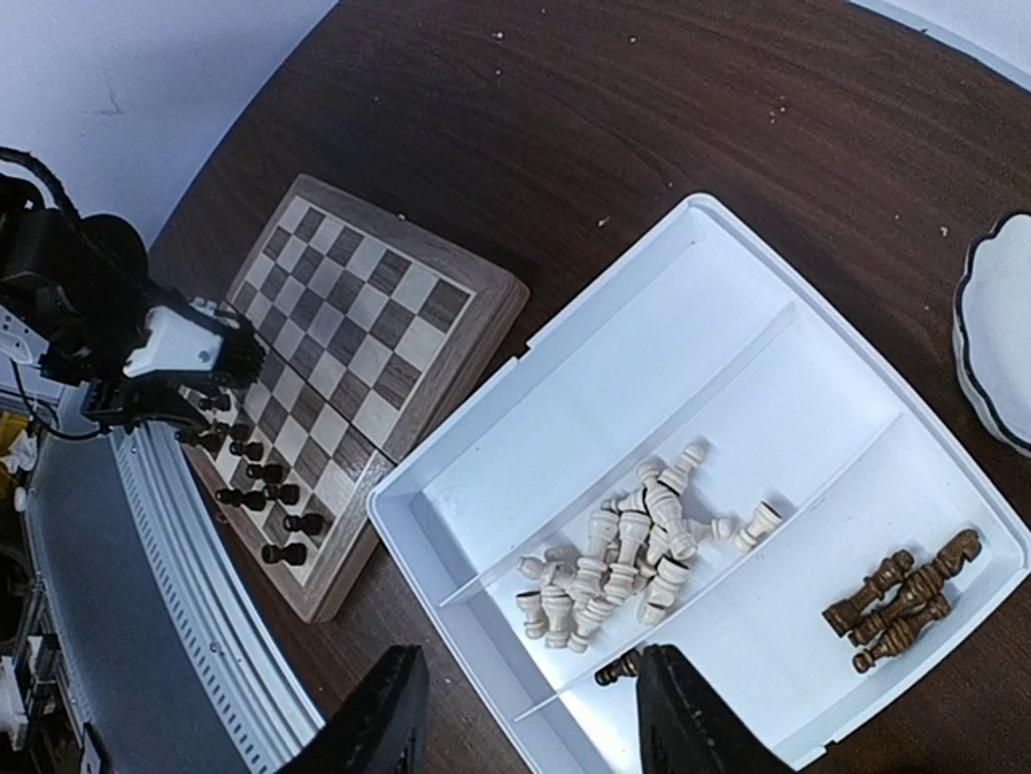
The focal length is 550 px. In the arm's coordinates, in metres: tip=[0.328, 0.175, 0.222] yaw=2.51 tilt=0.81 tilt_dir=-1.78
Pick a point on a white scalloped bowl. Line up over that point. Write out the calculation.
White scalloped bowl: pixel (993, 294)
Spot straight below the gripper: (680, 590)
Offset right in the picture ≈ 0.192 m
Offset up in the picture ≈ 0.128 m
Picture right, in the arm's axes = (cos(yaw), sin(yaw)) = (cos(2.51), sin(2.51)) = (-0.807, 0.590)
Picture up, in the arm's axes = (-sin(yaw), cos(yaw)) = (-0.590, -0.807)
Move = offset right × picture right + offset up × picture up = 0.192 × (-0.807, 0.590) + 0.128 × (-0.590, -0.807) = (-0.230, 0.010) m
New position = tip + move = (0.328, 0.175) + (-0.230, 0.010) = (0.098, 0.185) m
Distance to move = √((-0.230)² + 0.010²) = 0.230 m
Lined up before the move (within 0.02 m)? 0.230 ≥ 0.02, so no
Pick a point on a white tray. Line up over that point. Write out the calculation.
White tray: pixel (699, 339)
Spot straight below the gripper: (680, 590)
Offset right in the picture ≈ 0.021 m
Offset up in the picture ≈ 0.138 m
Picture right, in the arm's axes = (cos(yaw), sin(yaw)) = (cos(2.51), sin(2.51)) = (-0.807, 0.590)
Picture up, in the arm's axes = (-sin(yaw), cos(yaw)) = (-0.590, -0.807)
Move = offset right × picture right + offset up × picture up = 0.021 × (-0.807, 0.590) + 0.138 × (-0.590, -0.807) = (-0.098, -0.099) m
New position = tip + move = (0.328, 0.175) + (-0.098, -0.099) = (0.230, 0.076) m
Distance to move = √((-0.098)² + (-0.099)²) = 0.139 m
Lined up before the move (within 0.02 m)? 0.139 ≥ 0.02, so no
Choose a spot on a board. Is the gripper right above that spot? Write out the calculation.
Board: pixel (380, 321)
Spot straight below the gripper: (680, 590)
Offset right in the picture ≈ -0.191 m
Offset up in the picture ≈ 0.181 m
Picture right, in the arm's axes = (cos(yaw), sin(yaw)) = (cos(2.51), sin(2.51)) = (-0.807, 0.590)
Picture up, in the arm's axes = (-sin(yaw), cos(yaw)) = (-0.590, -0.807)
Move = offset right × picture right + offset up × picture up = -0.191 × (-0.807, 0.590) + 0.181 × (-0.590, -0.807) = (0.047, -0.259) m
New position = tip + move = (0.328, 0.175) + (0.047, -0.259) = (0.375, -0.084) m
Distance to move = √(0.047² + (-0.259)²) = 0.263 m
Lined up (within 0.02 m)? 0.263 ≥ 0.02, so no
